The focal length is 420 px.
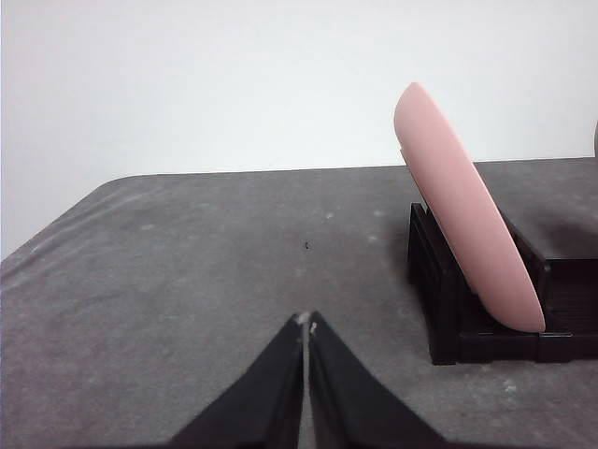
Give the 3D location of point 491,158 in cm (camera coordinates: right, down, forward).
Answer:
(32.2, -11.5, 73.9)

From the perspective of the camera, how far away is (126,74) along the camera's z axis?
2.246 feet

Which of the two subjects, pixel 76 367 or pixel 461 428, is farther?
pixel 76 367

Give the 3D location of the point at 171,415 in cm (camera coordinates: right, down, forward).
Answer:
(-8.9, 12.5, 28.0)

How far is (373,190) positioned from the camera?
0.632 m

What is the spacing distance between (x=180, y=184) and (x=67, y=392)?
1.435ft

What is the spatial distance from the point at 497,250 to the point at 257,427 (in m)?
0.193

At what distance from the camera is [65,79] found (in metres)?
0.686

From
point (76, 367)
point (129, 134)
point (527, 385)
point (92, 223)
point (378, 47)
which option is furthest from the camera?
point (129, 134)

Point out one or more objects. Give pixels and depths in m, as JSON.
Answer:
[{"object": "pink plate", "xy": [466, 215], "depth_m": 0.230}]

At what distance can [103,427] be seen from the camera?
274mm

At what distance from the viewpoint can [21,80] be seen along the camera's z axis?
2.248 ft

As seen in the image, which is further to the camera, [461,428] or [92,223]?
[92,223]

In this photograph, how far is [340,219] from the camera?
54.7 cm

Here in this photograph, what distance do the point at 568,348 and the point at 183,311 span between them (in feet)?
1.007

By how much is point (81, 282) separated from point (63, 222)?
189mm

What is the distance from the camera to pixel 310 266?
444mm

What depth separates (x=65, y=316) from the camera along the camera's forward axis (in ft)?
1.262
